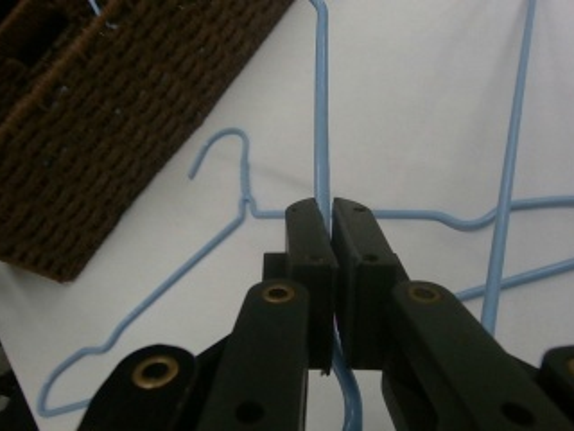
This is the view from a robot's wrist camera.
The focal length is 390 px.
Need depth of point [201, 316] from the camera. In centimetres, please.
26.9
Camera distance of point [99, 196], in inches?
13.1
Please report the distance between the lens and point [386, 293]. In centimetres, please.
7.7
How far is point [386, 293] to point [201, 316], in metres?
0.214
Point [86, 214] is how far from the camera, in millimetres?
332
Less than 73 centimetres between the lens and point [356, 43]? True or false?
true
